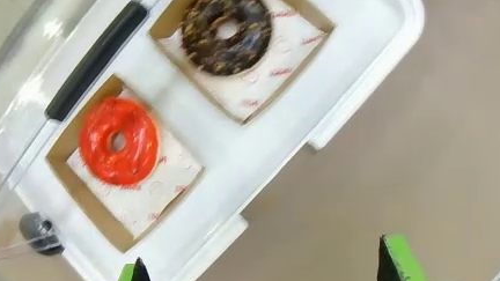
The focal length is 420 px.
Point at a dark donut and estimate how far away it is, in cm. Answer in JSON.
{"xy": [221, 4], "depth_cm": 39.8}
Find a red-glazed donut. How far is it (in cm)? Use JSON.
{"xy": [116, 162], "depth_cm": 41.3}
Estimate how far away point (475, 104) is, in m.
0.375
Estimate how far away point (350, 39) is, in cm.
39.2
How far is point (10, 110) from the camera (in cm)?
28.7
